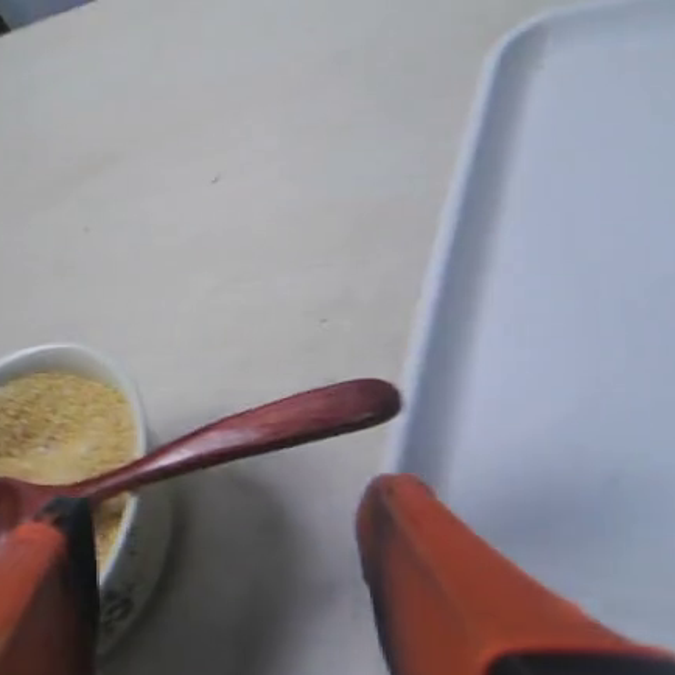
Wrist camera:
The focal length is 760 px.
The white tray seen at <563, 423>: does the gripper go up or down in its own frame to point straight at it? Down.
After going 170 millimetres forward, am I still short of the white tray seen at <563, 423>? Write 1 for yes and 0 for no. 0
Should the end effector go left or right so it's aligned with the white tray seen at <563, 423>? Right.
